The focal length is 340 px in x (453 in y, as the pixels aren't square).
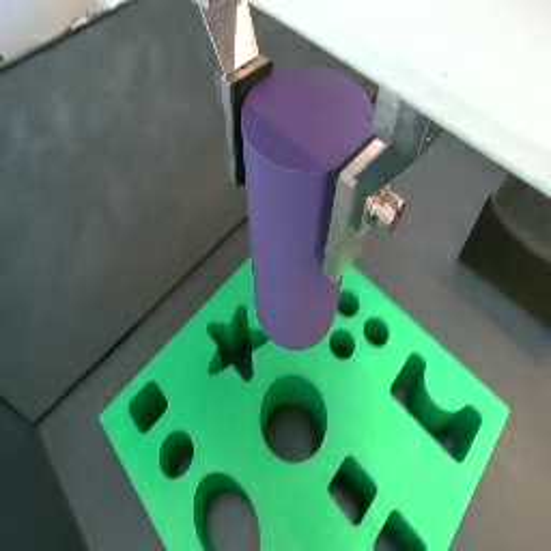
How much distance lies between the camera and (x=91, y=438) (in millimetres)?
311

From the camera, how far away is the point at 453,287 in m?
0.366

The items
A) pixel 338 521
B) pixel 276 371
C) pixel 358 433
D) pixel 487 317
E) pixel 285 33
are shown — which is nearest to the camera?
pixel 338 521

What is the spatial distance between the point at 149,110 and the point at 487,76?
1.149 feet

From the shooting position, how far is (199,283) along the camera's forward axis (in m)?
0.383

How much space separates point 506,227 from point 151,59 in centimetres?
38.1

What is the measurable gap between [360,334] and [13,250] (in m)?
0.313

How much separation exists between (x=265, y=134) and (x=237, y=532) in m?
0.242

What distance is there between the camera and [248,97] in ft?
0.443

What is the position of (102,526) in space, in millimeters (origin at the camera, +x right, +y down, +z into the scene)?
(-139, 155, 277)

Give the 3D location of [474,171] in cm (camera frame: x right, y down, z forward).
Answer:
(27.3, -10.7, 44.4)

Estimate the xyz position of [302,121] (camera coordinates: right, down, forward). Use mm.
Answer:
(14, -47, 136)

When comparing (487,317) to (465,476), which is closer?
(465,476)

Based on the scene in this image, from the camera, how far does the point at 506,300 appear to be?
1.170 ft

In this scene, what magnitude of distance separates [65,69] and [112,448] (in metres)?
0.270

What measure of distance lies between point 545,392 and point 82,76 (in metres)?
0.494

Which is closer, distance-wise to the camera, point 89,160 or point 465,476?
point 465,476

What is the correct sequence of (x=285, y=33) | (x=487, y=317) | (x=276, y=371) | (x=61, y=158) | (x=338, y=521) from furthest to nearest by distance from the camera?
(x=285, y=33) → (x=487, y=317) → (x=61, y=158) → (x=276, y=371) → (x=338, y=521)

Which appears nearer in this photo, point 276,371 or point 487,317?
point 276,371

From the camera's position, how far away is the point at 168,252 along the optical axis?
37.1 cm

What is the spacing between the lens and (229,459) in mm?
249

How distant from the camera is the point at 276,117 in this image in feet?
0.445

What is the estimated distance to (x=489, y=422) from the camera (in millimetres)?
253
